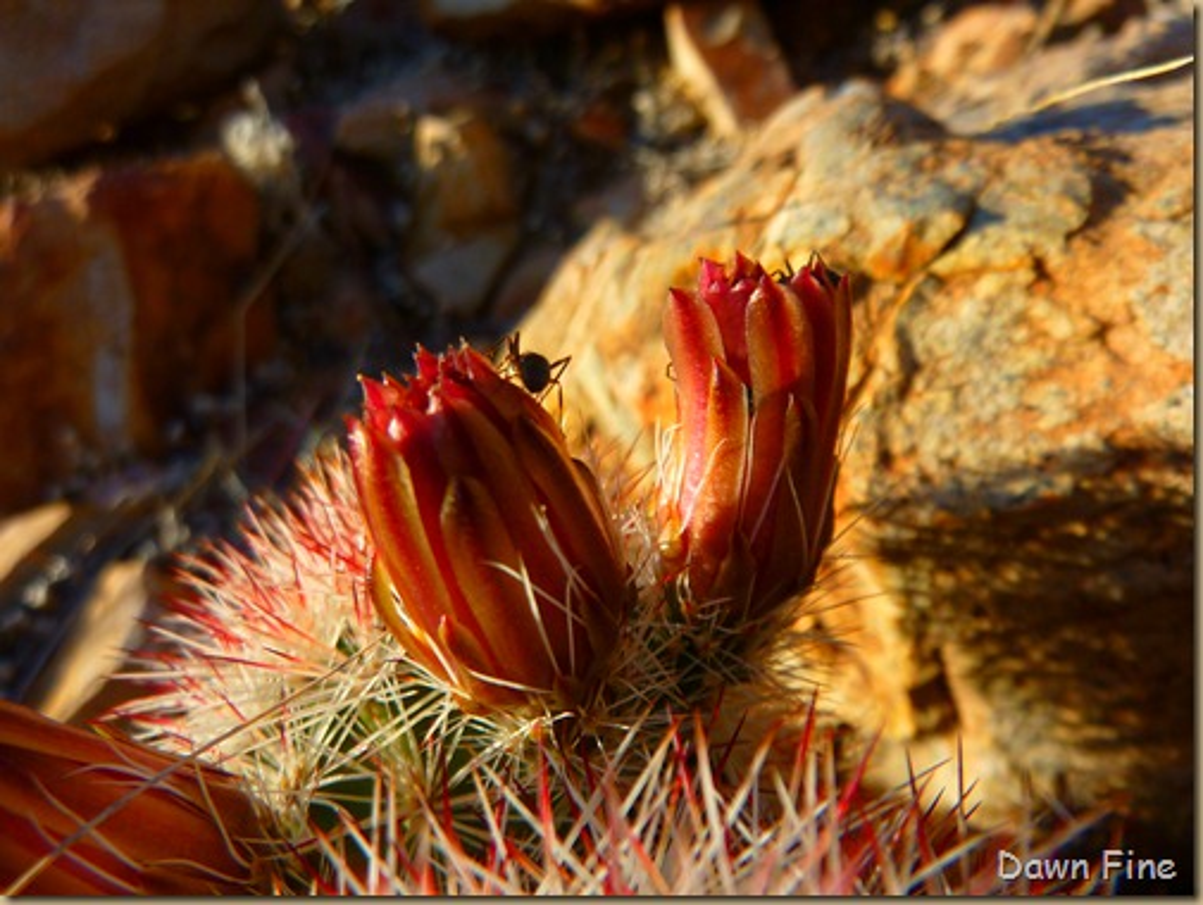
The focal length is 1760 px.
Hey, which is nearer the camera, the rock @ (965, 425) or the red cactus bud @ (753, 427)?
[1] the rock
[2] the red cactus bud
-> 2
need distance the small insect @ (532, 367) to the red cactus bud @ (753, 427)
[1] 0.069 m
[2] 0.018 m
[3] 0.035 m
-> 2
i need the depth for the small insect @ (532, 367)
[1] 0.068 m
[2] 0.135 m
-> 2
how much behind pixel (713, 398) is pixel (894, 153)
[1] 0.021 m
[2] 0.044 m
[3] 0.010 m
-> 2
